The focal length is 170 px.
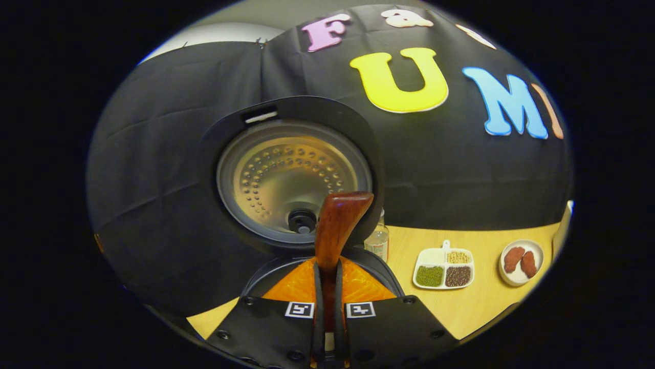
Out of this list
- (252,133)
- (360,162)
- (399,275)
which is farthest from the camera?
(399,275)

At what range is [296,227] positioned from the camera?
219mm

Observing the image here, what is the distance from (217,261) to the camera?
546mm

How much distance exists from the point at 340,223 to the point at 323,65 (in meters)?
0.76

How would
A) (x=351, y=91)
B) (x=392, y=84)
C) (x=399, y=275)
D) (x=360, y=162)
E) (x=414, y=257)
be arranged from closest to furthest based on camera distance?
(x=360, y=162)
(x=399, y=275)
(x=414, y=257)
(x=392, y=84)
(x=351, y=91)

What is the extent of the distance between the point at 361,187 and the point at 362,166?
30mm

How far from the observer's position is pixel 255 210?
201mm

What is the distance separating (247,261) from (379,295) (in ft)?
2.64

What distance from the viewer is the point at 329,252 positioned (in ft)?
0.34

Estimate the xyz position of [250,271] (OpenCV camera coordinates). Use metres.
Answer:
(-0.404, 0.489, 0.657)

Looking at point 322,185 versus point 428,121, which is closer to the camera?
point 322,185

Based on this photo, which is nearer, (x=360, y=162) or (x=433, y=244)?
(x=360, y=162)

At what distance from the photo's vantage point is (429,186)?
497 mm

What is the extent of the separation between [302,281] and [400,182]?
0.54 metres

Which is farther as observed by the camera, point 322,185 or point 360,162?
point 322,185

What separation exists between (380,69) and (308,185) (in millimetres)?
587

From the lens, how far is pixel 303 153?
0.514 ft

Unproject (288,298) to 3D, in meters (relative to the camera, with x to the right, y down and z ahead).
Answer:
(-0.023, 0.071, 0.070)

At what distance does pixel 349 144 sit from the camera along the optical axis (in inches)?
5.70

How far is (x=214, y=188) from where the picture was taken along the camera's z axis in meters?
0.17

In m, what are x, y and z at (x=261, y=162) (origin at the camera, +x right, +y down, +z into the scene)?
(-0.071, -0.030, 0.160)

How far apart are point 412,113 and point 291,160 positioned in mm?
493

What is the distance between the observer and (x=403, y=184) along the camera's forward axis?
0.54 m
